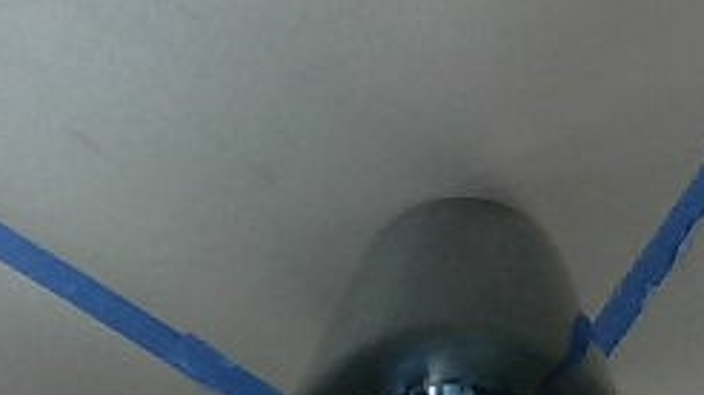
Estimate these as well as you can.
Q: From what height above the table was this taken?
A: It's 37.5cm up.
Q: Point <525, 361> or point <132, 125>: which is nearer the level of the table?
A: It's point <132, 125>.
